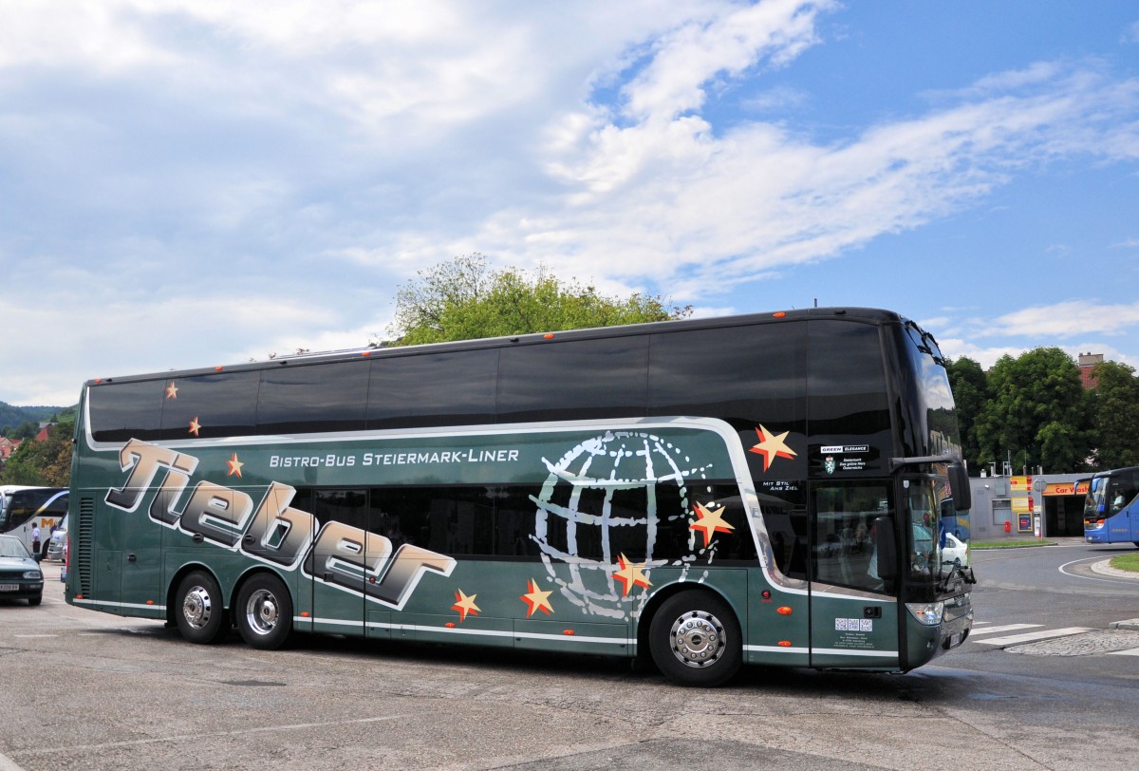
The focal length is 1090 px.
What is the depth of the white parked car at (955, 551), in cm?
1122.7
